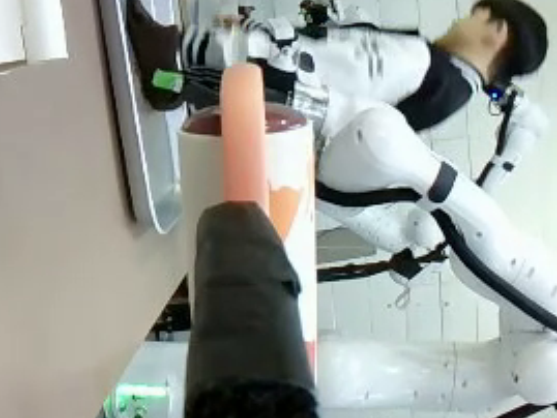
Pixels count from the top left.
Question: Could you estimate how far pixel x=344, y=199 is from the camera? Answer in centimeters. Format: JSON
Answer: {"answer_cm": 101.6}

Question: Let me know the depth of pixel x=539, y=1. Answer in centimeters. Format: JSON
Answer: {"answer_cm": 373.4}

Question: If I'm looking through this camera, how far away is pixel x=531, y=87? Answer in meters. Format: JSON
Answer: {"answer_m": 3.829}

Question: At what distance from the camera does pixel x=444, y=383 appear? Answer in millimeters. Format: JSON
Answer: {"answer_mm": 1106}

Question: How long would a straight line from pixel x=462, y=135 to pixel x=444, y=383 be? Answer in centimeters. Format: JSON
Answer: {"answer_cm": 296.9}

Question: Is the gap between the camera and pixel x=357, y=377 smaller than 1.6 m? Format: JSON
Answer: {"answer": true}

